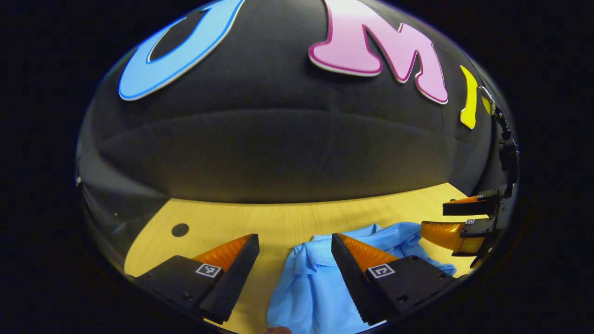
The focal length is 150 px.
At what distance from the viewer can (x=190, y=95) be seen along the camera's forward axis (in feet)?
0.513

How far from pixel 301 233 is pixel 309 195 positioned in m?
0.099

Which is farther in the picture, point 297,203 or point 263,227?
point 297,203

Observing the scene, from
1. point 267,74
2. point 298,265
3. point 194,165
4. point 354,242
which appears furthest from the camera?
point 194,165

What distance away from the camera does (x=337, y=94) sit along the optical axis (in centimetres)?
18.6

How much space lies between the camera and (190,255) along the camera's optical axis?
17.9cm

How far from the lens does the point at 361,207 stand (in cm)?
32.1

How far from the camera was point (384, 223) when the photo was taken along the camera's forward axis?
0.261 m

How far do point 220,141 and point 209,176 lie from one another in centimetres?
10.0

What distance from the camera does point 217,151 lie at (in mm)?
233

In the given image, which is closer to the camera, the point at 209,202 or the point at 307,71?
the point at 307,71

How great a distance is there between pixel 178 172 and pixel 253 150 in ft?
0.633

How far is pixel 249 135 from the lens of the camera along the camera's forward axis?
219 millimetres

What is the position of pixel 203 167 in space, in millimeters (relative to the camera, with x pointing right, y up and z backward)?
(-181, 6, -251)

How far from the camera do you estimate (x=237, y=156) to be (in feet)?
0.797

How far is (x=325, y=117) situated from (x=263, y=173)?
15.8 centimetres

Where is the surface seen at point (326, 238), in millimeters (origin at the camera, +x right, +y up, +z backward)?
(56, -142, -242)

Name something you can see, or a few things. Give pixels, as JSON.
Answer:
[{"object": "blue shirt", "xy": [315, 283]}]
